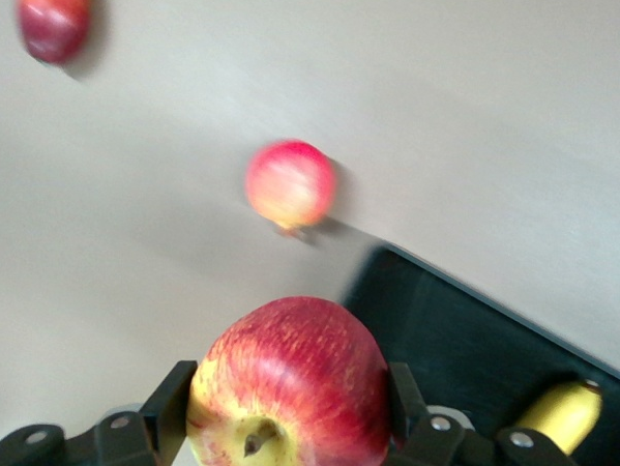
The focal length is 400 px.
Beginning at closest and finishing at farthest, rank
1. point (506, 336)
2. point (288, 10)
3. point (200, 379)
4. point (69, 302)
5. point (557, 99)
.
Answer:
point (200, 379) < point (557, 99) < point (506, 336) < point (288, 10) < point (69, 302)

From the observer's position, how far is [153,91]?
435 mm

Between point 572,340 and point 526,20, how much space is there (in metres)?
0.286

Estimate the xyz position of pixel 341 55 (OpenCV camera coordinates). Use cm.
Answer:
(3.0, -17.0, 38.3)

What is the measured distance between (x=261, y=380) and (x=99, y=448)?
0.149 ft

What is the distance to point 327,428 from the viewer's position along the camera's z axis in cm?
11.8

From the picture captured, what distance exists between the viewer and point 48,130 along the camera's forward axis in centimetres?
47.5

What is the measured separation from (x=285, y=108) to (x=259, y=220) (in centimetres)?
11.6

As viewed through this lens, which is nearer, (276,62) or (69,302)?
(276,62)

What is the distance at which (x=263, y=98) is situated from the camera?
1.330ft

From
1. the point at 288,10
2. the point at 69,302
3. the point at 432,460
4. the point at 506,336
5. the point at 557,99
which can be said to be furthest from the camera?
the point at 69,302

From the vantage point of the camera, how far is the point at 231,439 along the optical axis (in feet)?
0.422

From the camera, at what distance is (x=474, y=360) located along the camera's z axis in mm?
377

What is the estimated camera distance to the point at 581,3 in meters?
0.332

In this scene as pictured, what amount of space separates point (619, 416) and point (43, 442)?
0.440m

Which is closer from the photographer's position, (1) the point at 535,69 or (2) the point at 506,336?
(1) the point at 535,69

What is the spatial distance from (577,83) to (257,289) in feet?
1.154

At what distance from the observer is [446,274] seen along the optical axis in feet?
1.238

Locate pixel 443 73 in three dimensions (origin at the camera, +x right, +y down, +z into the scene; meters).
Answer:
(0.121, -0.145, 0.363)

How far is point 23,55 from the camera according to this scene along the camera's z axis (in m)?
0.474

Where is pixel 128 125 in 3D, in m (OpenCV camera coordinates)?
(-0.201, -0.119, 0.447)

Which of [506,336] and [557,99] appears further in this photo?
[506,336]
